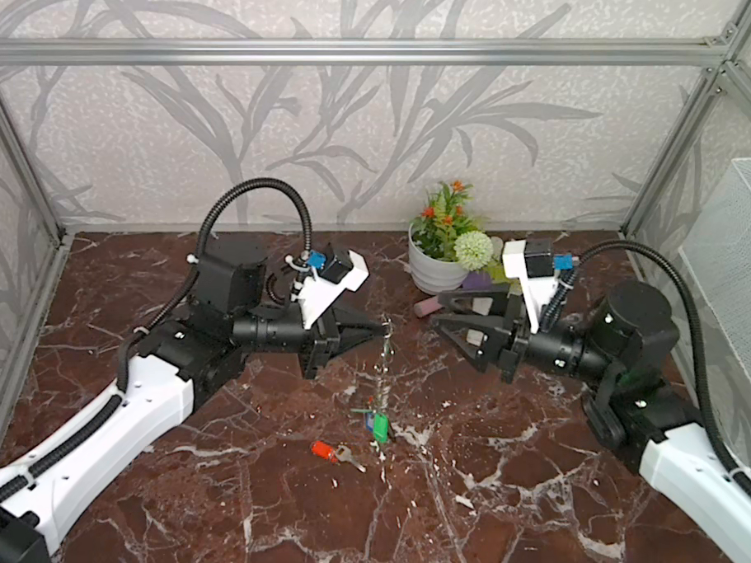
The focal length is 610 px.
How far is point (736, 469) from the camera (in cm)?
50.2
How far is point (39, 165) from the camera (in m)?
1.15
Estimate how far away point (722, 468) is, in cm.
51.4
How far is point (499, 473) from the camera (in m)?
0.92
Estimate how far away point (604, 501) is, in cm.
88.7
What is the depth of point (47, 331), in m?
1.09
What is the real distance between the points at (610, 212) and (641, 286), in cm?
76.7
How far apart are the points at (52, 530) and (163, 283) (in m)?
0.74
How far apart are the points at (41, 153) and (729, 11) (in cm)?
118.6
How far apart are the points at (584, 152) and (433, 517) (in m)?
0.74
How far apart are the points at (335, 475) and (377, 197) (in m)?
0.57
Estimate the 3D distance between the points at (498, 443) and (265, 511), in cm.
37.3
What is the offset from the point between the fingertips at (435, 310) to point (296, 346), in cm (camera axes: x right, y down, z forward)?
-15.6, 3.9, -1.7
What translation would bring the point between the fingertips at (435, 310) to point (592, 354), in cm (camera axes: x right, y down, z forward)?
14.8, 4.3, -6.3
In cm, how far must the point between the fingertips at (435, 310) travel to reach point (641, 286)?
20.7
